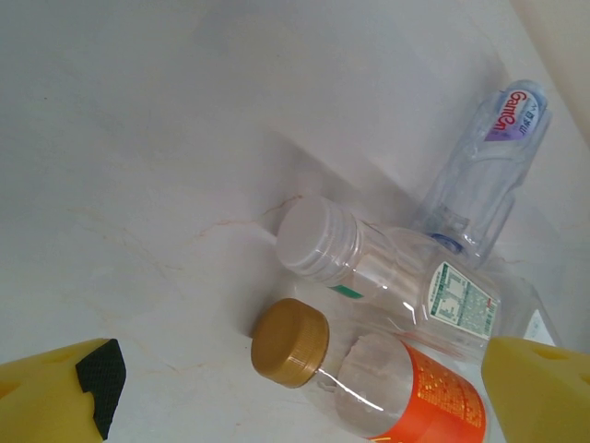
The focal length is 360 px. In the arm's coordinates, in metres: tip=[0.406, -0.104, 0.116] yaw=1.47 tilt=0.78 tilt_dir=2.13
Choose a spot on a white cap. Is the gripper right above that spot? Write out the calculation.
White cap: pixel (318, 233)
Going straight down, the gripper lands at: (176, 296)
Offset right in the picture ≈ 0.050 m
Offset up in the picture ≈ 0.029 m
Picture right, in the arm's axes = (cos(yaw), sin(yaw)) = (cos(1.47), sin(1.47)) = (0.101, 0.995)
Picture up, in the arm's axes = (-sin(yaw), cos(yaw)) = (-0.995, 0.101)
Move = offset right × picture right + offset up × picture up = 0.050 × (0.101, 0.995) + 0.029 × (-0.995, 0.101) = (-0.024, 0.053) m
Target = tip + move = (0.406, -0.104) + (-0.024, 0.053) = (0.382, -0.051) m
Distance to move = √((-0.024)² + 0.053²) = 0.058 m
Lined up (within 0.02 m)? 0.058 ≥ 0.02, so no
